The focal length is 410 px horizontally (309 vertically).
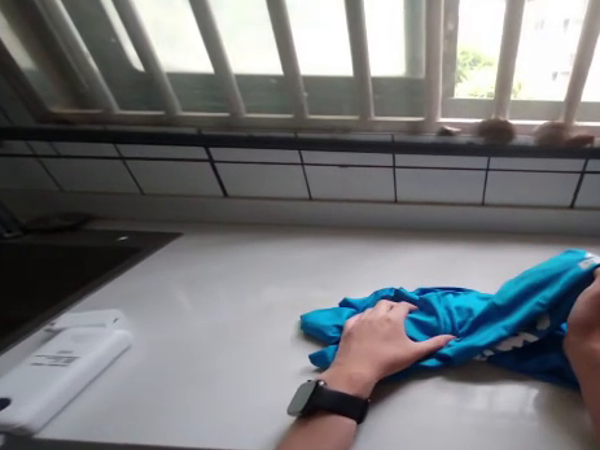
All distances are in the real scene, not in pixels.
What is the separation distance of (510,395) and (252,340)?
29.1 cm

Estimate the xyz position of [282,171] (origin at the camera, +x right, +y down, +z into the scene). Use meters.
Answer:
(-0.023, -0.111, 0.760)

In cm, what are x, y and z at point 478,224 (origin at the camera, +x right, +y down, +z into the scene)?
(31.4, -1.2, 71.0)

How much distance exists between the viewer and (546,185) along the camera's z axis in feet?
2.014

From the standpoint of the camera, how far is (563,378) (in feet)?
1.048

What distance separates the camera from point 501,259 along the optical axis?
0.612 meters

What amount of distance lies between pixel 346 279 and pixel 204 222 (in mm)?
369

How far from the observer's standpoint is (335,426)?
28.4 cm

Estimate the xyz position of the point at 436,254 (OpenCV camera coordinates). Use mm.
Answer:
(216, 55, 654)

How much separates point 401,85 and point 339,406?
577 mm

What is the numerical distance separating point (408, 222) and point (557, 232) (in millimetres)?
285

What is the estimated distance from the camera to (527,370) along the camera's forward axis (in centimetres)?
33.6

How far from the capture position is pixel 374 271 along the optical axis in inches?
24.13

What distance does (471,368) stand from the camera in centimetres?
35.7

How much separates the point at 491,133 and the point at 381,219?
266 mm

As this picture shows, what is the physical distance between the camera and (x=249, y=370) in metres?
0.427

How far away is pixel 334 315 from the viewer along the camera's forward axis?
0.462m

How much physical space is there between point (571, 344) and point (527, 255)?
36.6 centimetres
